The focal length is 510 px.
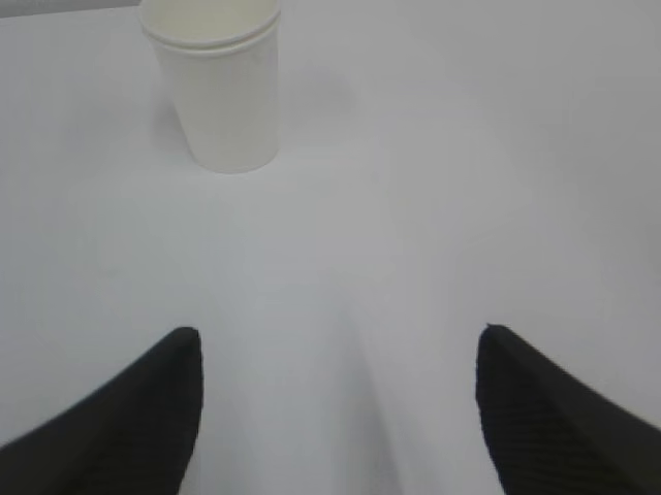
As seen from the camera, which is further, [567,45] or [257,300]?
[567,45]

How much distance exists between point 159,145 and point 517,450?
0.27 meters

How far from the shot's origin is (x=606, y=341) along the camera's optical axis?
0.21 meters

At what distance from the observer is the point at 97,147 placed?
30.5 cm

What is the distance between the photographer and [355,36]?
39.3 cm

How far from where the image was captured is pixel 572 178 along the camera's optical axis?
10.87 inches

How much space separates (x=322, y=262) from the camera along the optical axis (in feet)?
0.79

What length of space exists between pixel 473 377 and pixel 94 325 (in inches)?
6.27

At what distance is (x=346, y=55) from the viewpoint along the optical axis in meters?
0.38

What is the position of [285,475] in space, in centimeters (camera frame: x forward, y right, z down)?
(17.5, -1.5, 8.4)

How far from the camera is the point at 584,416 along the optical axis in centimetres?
7.7

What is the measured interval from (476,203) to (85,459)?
0.754 feet

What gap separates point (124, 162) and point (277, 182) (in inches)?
3.60

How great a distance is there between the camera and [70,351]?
0.21 m

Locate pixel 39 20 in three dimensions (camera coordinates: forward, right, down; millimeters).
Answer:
(420, -238, -173)

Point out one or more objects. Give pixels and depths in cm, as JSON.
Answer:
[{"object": "paper cup", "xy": [217, 89], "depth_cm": 24.2}]

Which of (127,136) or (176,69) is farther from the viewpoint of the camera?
(127,136)

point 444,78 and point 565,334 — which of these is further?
point 444,78
